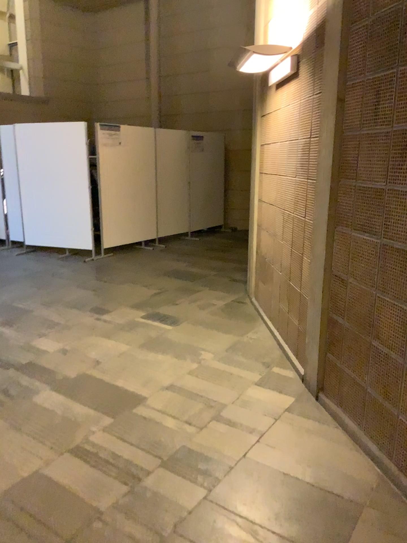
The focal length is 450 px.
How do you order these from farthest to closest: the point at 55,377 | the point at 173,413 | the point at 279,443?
the point at 55,377 → the point at 173,413 → the point at 279,443

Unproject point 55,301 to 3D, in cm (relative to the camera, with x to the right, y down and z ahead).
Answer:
(-153, 37, 466)

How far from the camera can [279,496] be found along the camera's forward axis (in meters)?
1.99

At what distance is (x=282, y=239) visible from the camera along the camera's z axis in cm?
343

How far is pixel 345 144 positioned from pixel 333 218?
409mm

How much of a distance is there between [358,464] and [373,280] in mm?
903

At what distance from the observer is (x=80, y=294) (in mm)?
4898

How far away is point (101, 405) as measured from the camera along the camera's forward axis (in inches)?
107

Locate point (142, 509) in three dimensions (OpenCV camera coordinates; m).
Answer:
(-0.26, 1.04, 1.92)

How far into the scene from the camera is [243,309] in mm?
4445

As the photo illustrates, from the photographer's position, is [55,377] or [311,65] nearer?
[311,65]

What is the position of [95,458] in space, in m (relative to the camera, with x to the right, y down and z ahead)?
(-0.53, 0.96, 2.24)

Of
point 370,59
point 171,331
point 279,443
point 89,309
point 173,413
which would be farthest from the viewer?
point 89,309

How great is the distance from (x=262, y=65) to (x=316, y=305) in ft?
5.70

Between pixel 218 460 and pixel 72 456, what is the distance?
0.73 m

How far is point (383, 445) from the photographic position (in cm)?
213

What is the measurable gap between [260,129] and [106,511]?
3220 mm

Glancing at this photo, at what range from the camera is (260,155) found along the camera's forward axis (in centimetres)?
397

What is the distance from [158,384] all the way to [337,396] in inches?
44.7

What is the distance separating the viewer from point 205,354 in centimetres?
343

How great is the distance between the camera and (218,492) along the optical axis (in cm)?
202

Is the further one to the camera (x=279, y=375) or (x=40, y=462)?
(x=279, y=375)

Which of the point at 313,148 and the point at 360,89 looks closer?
the point at 360,89
